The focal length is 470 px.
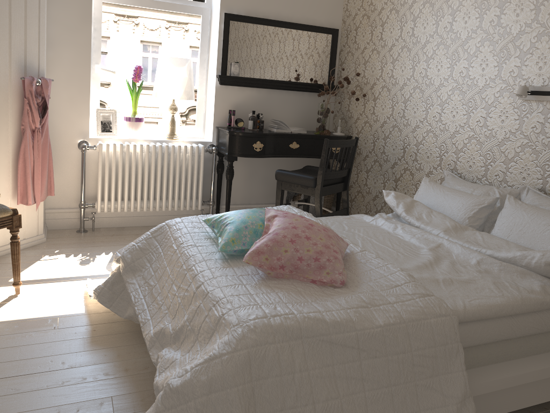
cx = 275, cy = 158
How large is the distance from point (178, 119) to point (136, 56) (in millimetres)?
610

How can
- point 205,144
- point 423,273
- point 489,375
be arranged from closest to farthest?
point 489,375
point 423,273
point 205,144

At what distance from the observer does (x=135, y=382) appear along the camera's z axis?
181cm

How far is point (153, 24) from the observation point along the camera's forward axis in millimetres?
3843

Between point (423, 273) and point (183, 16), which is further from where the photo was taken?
point (183, 16)

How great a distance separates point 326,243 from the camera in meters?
1.67

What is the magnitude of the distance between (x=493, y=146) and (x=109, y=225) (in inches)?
109

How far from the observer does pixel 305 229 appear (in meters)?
1.70

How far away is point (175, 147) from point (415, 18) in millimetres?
2011

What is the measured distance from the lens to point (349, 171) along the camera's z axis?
3.52 meters

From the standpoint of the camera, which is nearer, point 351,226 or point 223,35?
point 351,226

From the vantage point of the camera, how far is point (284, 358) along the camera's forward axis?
125 centimetres

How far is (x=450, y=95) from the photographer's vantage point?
9.84 ft

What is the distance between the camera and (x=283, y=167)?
4.22 metres

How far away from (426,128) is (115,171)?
2317 mm

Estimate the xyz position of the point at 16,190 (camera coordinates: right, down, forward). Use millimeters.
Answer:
(-1646, 199, 3015)

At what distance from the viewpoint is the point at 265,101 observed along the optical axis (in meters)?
4.05

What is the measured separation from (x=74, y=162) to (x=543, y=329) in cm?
312

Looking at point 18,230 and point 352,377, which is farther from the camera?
point 18,230

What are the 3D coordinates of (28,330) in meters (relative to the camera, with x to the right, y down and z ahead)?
(-1.10, 0.77, 2.11)

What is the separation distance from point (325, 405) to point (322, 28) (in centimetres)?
341

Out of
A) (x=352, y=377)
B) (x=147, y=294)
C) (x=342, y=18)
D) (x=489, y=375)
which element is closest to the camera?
(x=352, y=377)

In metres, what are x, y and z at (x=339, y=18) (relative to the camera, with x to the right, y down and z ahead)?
(0.57, -1.24, 4.21)
